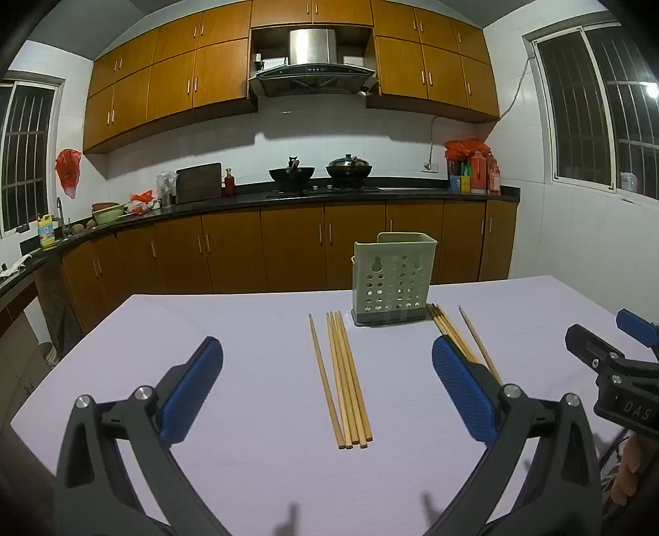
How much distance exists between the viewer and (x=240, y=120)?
1.71 m

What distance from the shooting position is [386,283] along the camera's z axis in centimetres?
39.8

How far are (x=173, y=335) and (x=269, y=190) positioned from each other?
172.1 cm

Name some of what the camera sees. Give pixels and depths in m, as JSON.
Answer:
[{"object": "pale green perforated utensil holder", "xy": [390, 279], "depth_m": 0.396}]

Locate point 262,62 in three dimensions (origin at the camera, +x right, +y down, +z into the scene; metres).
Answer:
(-0.543, -1.703, 1.509)

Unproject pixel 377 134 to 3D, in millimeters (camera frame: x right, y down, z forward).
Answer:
(411, -1126, 1872)

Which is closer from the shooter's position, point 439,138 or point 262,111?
point 262,111

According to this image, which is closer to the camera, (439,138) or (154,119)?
(154,119)

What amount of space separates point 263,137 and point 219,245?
969 mm

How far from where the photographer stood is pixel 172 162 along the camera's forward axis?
1.73 m

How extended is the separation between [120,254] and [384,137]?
2.28 meters

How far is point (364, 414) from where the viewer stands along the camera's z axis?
0.25 meters

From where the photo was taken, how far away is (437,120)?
1861mm

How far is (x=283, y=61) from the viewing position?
1.55 metres

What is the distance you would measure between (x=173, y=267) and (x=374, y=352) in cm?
158.3

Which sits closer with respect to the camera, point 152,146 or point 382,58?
point 382,58

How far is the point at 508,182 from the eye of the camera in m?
1.67

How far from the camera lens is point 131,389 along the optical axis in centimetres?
25.0
